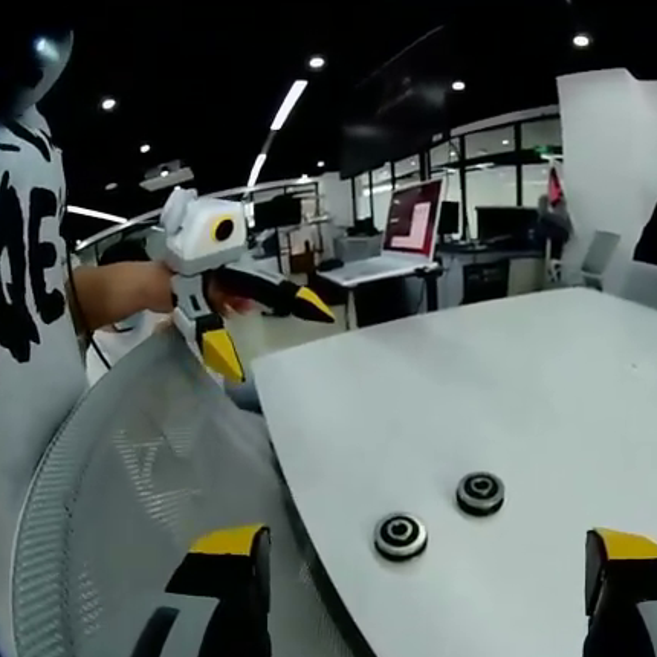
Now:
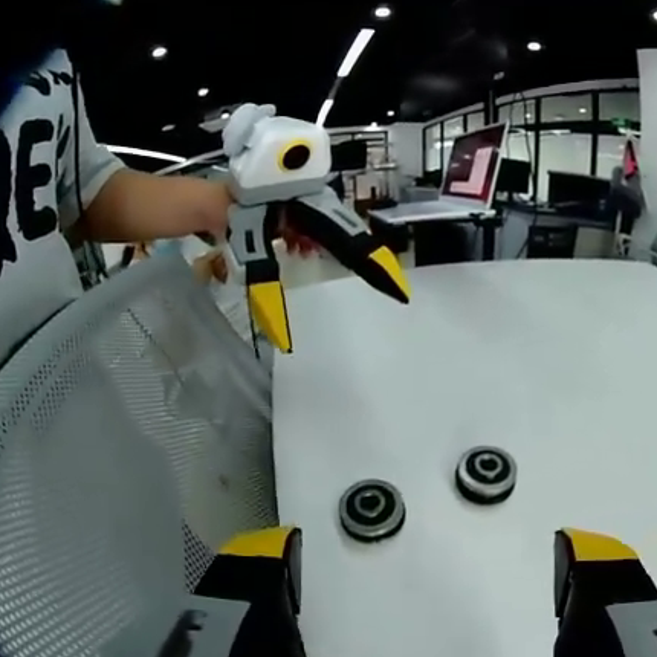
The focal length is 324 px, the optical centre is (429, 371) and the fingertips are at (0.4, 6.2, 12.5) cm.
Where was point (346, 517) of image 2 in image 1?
[381, 542]
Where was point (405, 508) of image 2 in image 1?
[426, 530]
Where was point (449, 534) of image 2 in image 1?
[463, 545]
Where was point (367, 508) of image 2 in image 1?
[398, 533]
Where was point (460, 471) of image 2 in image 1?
[460, 493]
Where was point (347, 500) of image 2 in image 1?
[380, 529]
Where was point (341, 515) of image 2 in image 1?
[376, 541]
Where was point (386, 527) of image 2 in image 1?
[415, 547]
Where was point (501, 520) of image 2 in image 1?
[501, 528]
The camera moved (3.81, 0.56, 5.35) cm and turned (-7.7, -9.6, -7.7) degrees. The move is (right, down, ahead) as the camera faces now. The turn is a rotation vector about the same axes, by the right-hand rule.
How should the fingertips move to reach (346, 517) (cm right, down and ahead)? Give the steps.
In image 1: (381, 542)
Lens distortion: significant, but it mostly cancels in the depth
Corrected for the turn = (381, 542) rotated by (7.7, 9.6, 7.7) degrees = (419, 484)
Disparity in x = 419 - 346 = 73 px
Pixels from centre = 419 - 429 = -10 px
Depth = (focal length * move right - pixels from centre * move ahead) / disparity = (324 * 3.81 - (-10) * 5.35) / 73 = (1234.44 - (-53.5)) / 73 = 1287.94 / 73 = 17.6 cm
Right of the camera ~ -5.0 cm
Down from the camera ~ 8.7 cm
Offset = (right, down, depth) - fingertips = (-5.0, 8.7, 17.6) - (0.4, 6.2, 12.5) = (-5.4, 2.5, 5.1) cm
Between the fingers? no
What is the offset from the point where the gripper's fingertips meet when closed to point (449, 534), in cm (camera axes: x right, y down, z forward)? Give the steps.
In image 1: (463, 545)
Lens distortion: significant, but it mostly cancels in the depth
Corrected for the turn = (463, 545) rotated by (7.7, 9.6, 7.7) degrees = (495, 502)
Disparity in x = 495 - 449 = 46 px
Pixels from centre = 495 - 429 = 66 px
Depth = (focal length * move right - pixels from centre * move ahead) / disparity = (324 * 3.81 - 66 * 5.35) / 46 = (1234.44 - 353.1) / 46 = 881.34 / 46 = 19.2 cm
Right of the camera ~ 1.4 cm
Down from the camera ~ 10.6 cm
Offset = (right, down, depth) - fingertips = (1.4, 10.6, 19.2) - (0.4, 6.2, 12.5) = (1.0, 4.4, 6.7) cm
Between the fingers? no
